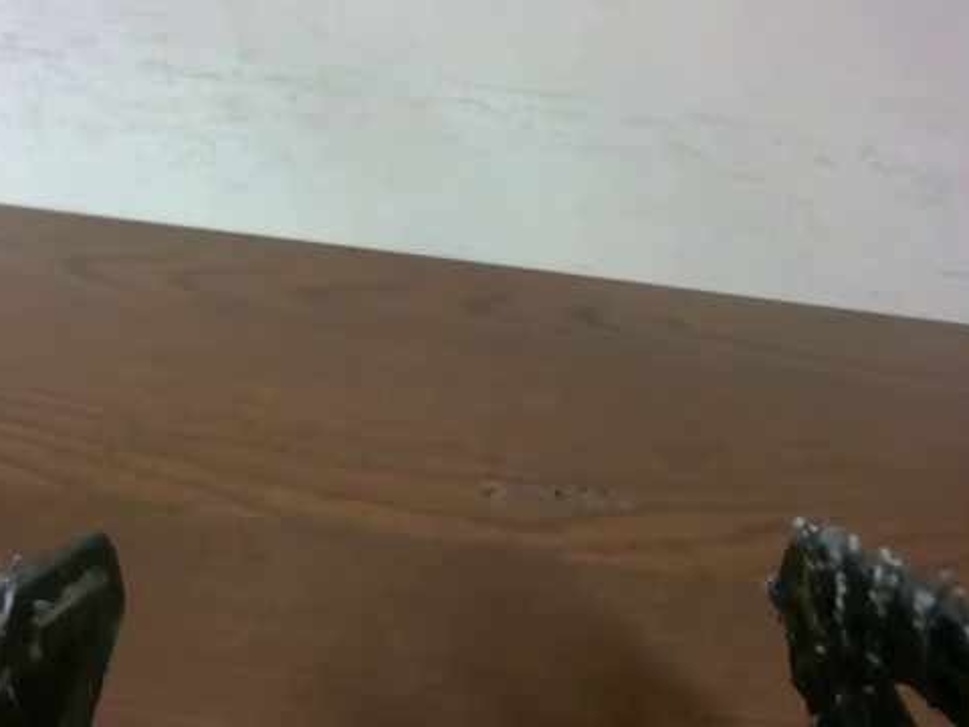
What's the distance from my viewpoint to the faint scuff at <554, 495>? ~35.6 centimeters.
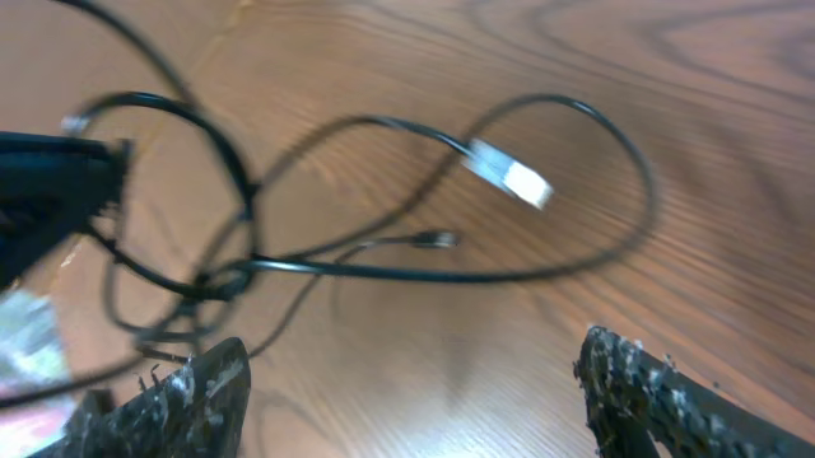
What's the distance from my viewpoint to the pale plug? ~34.6 centimeters.
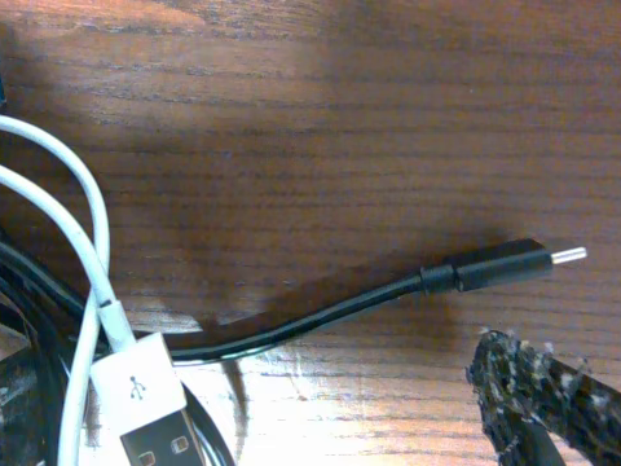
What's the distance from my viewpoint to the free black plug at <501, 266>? ~9.1 centimeters.
